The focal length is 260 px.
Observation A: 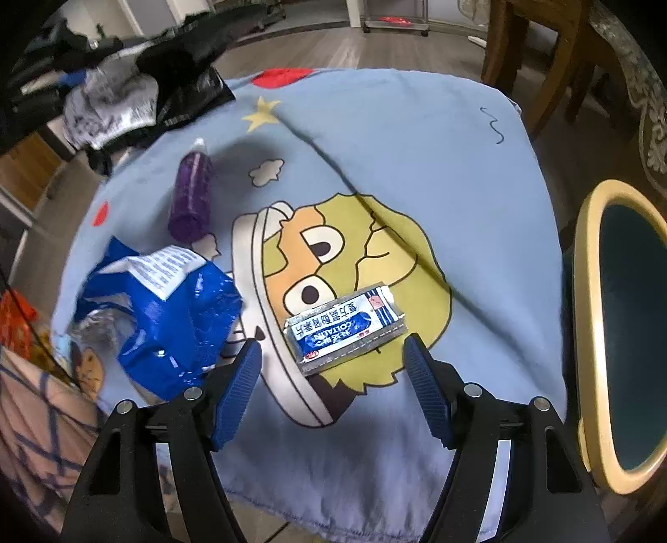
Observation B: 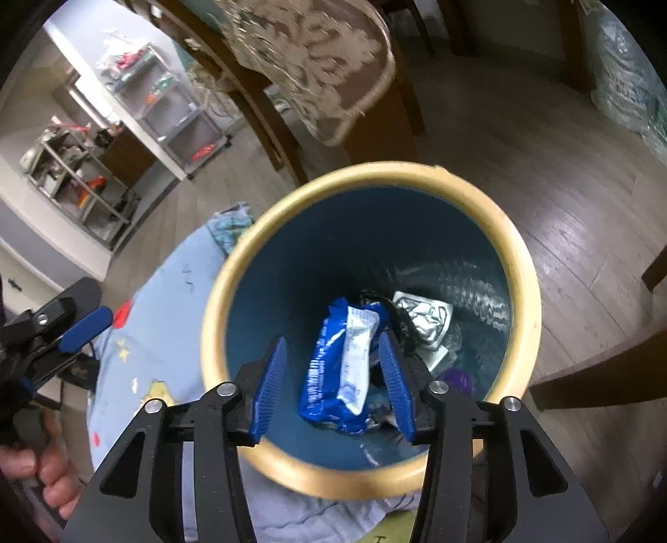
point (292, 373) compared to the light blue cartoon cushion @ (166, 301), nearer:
point (292, 373)
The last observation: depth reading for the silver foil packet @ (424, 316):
13.0 inches
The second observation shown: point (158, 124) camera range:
42.4 inches
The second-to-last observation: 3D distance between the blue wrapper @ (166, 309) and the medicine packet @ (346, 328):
3.3 inches
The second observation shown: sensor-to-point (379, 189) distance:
8.8 inches
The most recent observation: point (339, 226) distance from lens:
10.4 inches
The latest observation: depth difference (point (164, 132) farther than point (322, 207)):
34.7 inches
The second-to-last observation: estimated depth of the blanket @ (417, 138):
6.9 inches
